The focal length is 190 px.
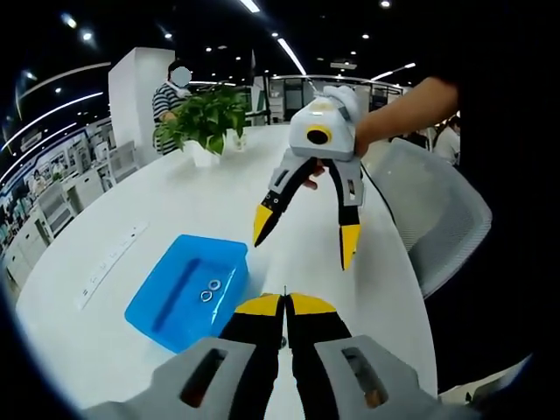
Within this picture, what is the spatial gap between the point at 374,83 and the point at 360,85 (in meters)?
0.49

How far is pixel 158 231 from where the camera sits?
355 mm

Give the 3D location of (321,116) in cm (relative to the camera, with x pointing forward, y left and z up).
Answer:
(16.4, -3.8, 9.3)

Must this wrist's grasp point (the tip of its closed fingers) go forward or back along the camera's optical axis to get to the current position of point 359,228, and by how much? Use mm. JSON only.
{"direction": "forward", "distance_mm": 72}

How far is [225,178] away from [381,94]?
20.362ft

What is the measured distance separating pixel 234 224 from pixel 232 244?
0.429 feet

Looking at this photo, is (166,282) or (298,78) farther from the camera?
(298,78)

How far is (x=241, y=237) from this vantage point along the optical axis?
0.34 meters

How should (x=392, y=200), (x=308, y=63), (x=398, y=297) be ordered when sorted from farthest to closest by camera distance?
(x=308, y=63) → (x=392, y=200) → (x=398, y=297)

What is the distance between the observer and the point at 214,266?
27.2 centimetres

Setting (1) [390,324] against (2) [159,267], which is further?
(2) [159,267]

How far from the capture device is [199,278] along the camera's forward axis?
0.25m

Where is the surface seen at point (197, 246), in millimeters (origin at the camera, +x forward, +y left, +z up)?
(266, 136, -57)

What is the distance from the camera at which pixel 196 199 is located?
475 mm

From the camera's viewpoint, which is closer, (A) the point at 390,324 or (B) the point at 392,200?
(A) the point at 390,324

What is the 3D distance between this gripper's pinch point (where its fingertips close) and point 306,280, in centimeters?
14.6

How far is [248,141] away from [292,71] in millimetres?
5129

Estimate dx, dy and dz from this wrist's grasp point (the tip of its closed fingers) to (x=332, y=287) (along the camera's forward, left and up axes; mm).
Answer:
(123, -65, -50)

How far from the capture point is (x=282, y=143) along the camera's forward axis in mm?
988

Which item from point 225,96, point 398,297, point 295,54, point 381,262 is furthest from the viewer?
point 295,54

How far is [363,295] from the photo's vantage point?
0.723ft

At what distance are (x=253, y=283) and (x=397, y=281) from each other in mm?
220

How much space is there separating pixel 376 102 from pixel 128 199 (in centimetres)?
641.5

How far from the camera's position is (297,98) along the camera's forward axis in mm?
5237

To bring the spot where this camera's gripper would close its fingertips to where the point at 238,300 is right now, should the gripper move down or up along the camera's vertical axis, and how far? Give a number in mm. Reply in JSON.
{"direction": "down", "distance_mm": 62}

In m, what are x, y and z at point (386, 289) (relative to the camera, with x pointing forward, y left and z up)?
(0.222, -0.150, -0.115)

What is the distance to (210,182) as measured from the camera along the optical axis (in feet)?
1.85
